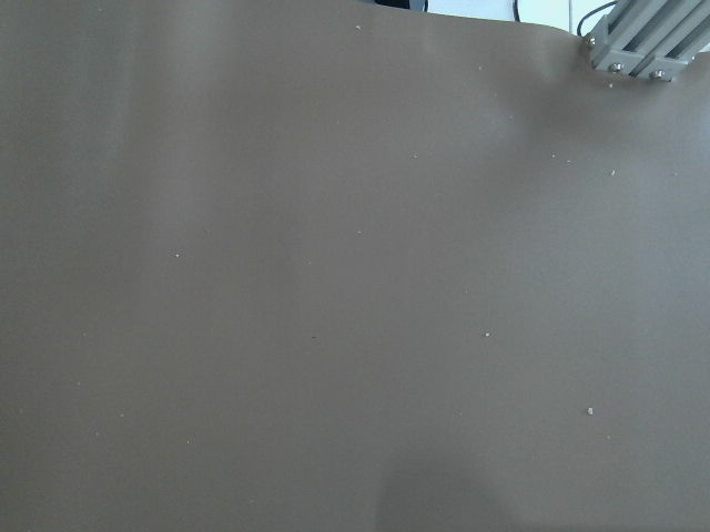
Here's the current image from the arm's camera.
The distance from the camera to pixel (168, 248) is 33 centimeters.
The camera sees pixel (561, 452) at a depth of 32 centimeters.
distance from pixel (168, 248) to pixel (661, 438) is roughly 34 centimeters
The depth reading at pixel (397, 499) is 31 centimeters.
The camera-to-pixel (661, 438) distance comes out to 33 centimeters.
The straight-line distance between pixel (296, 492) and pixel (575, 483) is 17 centimeters.
